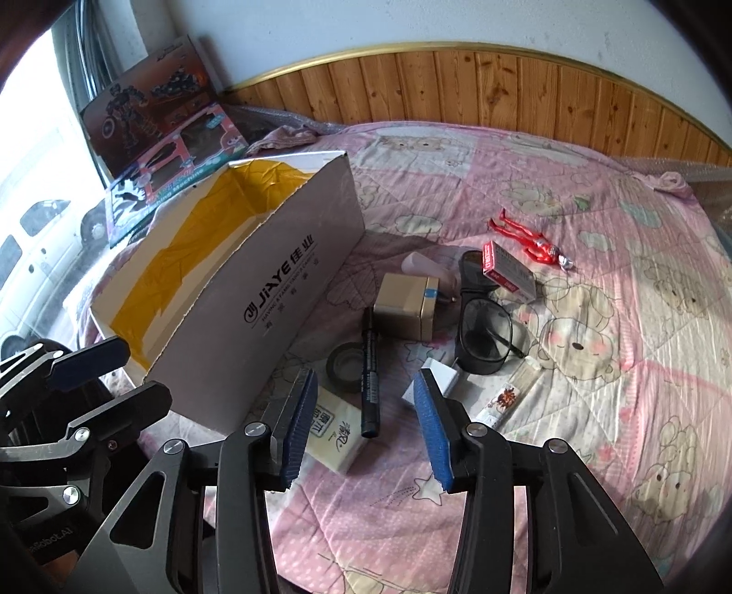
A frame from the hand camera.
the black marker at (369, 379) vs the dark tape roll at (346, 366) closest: The black marker.
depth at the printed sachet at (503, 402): 207 millimeters.
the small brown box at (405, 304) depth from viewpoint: 238 millimeters.
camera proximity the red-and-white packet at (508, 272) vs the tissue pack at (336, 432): The tissue pack.
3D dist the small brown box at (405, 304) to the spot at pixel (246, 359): 148 millimeters.
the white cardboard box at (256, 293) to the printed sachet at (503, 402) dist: 230 millimeters.
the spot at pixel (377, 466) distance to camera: 198 millimeters.
